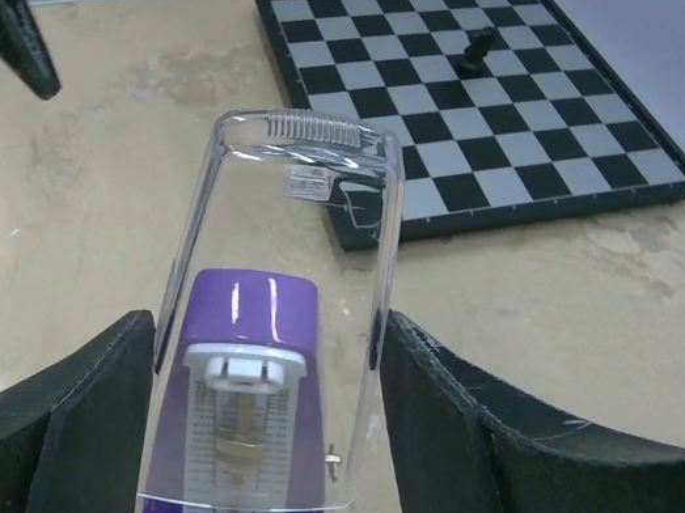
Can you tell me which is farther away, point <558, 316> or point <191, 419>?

point <558, 316>

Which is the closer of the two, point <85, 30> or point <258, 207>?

point <258, 207>

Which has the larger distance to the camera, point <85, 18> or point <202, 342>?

point <85, 18>

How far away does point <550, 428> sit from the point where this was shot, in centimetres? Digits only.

7.8

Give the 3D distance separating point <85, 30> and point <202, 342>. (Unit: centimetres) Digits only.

51.8

